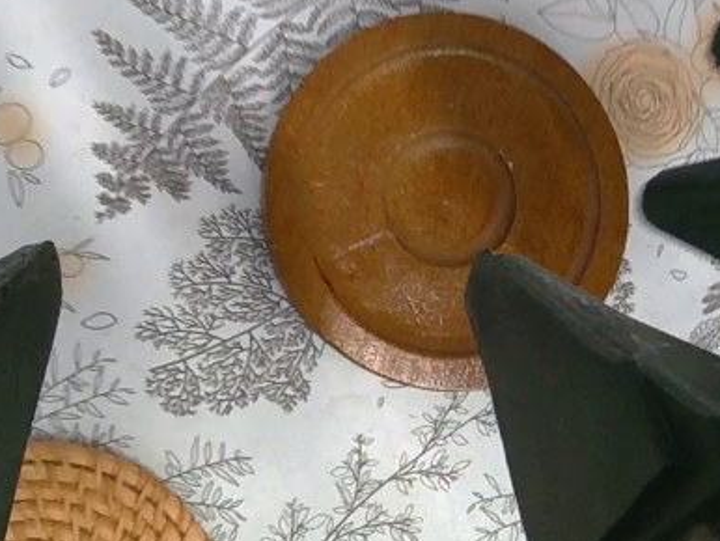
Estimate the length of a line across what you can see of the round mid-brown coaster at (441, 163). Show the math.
Real size ≈ 10.8 cm
Edges: (295, 305), (584, 84)
Size in pixels = √((584 - 295)² + (305 - 84)²) = 364 px
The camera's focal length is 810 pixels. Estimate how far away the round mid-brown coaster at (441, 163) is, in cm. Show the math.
Depth = focal length × real size / size in pixels = 810 × 10.8 / 364 = 24.0 cm
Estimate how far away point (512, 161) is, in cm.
23.8
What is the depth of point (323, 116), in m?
0.229
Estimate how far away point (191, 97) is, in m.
0.234
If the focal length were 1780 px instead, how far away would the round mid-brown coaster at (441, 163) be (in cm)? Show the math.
Depth = focal length × real size / size in pixels = 1780 × 10.8 / 364 = 52.8 cm
